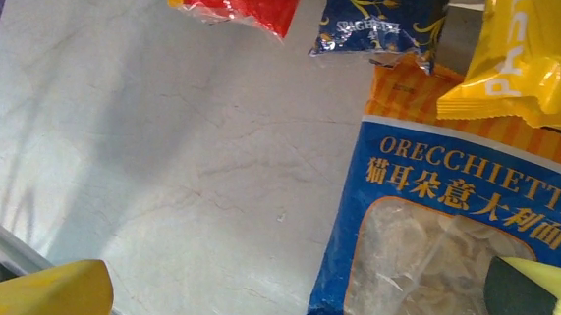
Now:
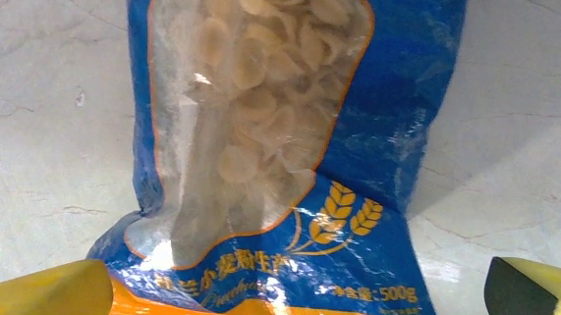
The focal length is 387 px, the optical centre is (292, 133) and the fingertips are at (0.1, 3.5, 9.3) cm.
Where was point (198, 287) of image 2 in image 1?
out of view
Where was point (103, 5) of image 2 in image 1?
[318, 159]
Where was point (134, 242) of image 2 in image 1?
out of view
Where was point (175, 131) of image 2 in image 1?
[368, 287]
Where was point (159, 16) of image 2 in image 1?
[381, 213]
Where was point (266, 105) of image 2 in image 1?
[436, 289]
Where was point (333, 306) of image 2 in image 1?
out of view
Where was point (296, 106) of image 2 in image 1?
[458, 296]
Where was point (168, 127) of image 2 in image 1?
[362, 281]
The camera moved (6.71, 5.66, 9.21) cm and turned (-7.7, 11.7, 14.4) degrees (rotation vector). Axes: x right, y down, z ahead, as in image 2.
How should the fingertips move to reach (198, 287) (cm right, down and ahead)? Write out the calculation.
In image 1: out of view, so can't triangulate
Estimated depth ≈ 16.4 cm
Right of the camera = (x − centre x) × depth ÷ focal length = (198 − 292) × 16.4 ÷ 387 = -4.0 cm
Down from the camera = (y − centre y) × depth ÷ focal length = (287 − 133) × 16.4 ÷ 387 = 6.5 cm
Offset = (right, down, depth) − fingertips = (-4.0, 6.5, 16.4) − (0.1, 3.5, 9.3) = (-4.1, 3.0, 7.1) cm
Would the fingertips close on that exact spot? no
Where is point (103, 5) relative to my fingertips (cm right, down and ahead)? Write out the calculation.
In image 1: (318, 159)
Lens distortion: small
With the camera's turn undone = (318, 159) rotated by (7.7, -11.7, -14.4) degrees = (238, 110)
Parallax in x = 238 − 103 = 135 px
Pixels from centre = 238 − 292 = -54 px
Depth = (focal length × move right − pixels from centre × move ahead) ÷ parallax = (387 × 6.71 − (-54) × 9.21) ÷ 135 = (2596.77 − (-497.34)) ÷ 135 = 3094.11 ÷ 135 = 22.9 cm
Right of the camera = (x − centre x) × depth ÷ focal length = (103 − 292) × 22.9 ÷ 387 = -11.2 cm
Down from the camera = (y − centre y) × depth ÷ focal length = (5 − 133) × 22.9 ÷ 387 = -7.6 cm
Offset = (right, down, depth) − fingertips = (-11.2, -7.6, 22.9) − (0.1, 3.5, 9.3) = (-11.3, -11.1, 13.6) cm
Would the fingertips close on that exact spot? no
